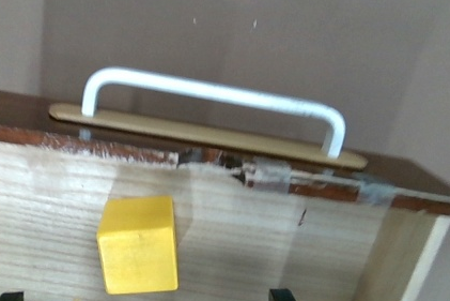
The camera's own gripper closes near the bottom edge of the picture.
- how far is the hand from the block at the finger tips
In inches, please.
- 4.0 inches
